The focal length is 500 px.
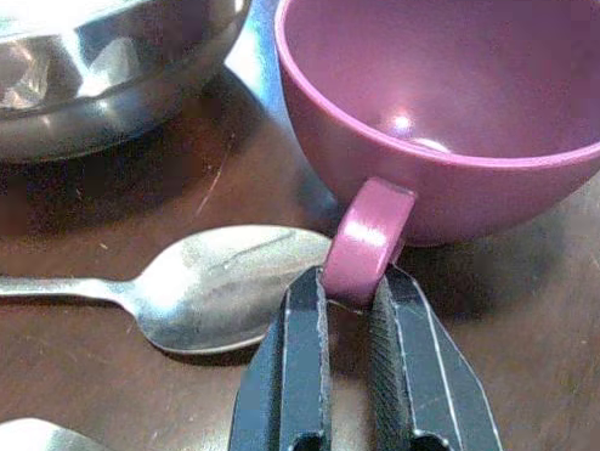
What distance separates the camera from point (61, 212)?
18.0 cm

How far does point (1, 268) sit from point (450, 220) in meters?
0.15

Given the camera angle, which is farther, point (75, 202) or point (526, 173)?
point (75, 202)

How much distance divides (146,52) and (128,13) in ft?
0.04

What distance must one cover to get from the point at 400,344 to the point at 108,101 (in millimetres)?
113

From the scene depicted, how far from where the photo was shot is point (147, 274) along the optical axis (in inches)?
6.24

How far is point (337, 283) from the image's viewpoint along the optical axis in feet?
0.33

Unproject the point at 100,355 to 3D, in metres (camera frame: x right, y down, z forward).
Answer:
(-0.059, 0.038, 0.146)

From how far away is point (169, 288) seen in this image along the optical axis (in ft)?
0.51

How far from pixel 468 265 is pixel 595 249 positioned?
46 millimetres

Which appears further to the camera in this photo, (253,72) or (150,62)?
(253,72)

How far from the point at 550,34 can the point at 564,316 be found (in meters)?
0.09

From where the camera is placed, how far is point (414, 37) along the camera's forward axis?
168 mm

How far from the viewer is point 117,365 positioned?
144 mm

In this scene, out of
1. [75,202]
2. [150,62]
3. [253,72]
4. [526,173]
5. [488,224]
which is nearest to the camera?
[526,173]

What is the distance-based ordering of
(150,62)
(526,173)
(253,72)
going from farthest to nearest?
(253,72) → (150,62) → (526,173)

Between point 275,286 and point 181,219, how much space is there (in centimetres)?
4.7

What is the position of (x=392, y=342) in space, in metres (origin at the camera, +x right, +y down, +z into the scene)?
(0.016, 0.020, 0.084)

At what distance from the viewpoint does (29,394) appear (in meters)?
0.14

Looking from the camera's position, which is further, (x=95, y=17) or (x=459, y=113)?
(x=459, y=113)

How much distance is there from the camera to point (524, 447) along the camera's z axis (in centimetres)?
13.1

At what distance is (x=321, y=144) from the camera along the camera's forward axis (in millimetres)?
117

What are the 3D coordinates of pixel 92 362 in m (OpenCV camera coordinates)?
(-0.060, 0.040, 0.145)
